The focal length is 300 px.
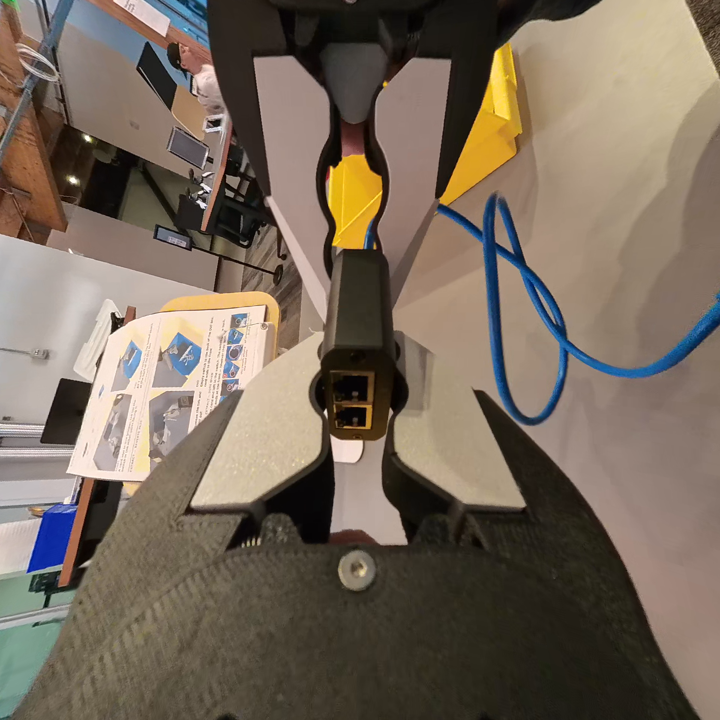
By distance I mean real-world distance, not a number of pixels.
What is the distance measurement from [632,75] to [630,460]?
34.1 centimetres

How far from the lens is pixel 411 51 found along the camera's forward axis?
106 millimetres

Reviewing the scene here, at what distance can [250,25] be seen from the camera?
0.319 feet

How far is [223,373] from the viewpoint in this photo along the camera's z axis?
19.35 inches

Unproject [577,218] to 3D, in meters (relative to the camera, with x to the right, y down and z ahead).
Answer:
(0.210, -0.137, 0.293)

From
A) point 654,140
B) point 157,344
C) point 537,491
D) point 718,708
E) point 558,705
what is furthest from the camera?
point 157,344

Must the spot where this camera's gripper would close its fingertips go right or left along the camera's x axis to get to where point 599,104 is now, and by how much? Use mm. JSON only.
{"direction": "right", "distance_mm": 232}

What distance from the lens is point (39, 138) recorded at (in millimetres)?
4364

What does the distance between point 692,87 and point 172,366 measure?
26.74 inches

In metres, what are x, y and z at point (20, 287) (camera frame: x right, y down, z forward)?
(-3.974, -0.845, 3.535)

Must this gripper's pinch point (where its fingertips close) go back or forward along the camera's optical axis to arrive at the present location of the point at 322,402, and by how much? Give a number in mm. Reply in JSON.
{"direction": "back", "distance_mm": 41}

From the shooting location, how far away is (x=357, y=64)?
0.114 m

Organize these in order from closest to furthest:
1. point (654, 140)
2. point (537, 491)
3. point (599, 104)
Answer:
point (537, 491) < point (654, 140) < point (599, 104)

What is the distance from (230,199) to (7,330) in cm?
325.7

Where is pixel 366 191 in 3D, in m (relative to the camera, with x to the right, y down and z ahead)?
(0.013, -0.326, 0.586)

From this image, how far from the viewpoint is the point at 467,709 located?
0.120 feet

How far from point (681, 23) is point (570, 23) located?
0.126m

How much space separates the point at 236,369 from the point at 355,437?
16.66 inches

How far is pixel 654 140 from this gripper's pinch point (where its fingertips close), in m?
0.321

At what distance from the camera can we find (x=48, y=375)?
11.447 ft

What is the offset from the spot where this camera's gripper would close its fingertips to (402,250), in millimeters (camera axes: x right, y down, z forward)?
(18, -35, -17)

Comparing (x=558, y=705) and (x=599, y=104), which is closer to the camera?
(x=558, y=705)

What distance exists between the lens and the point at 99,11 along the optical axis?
450.8 cm

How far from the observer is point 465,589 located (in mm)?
47

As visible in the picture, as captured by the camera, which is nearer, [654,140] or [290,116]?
[290,116]

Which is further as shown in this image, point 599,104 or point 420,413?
point 599,104

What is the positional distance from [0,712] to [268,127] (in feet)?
20.260
